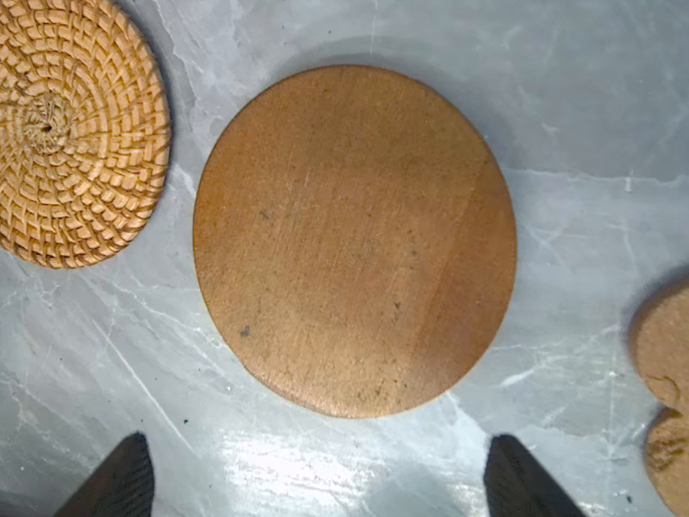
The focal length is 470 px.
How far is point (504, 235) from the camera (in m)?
0.143
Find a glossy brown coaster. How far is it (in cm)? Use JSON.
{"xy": [353, 217], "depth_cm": 15.5}
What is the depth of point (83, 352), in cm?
20.2
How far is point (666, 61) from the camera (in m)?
0.136
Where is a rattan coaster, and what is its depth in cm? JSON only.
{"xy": [59, 112], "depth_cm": 18.7}
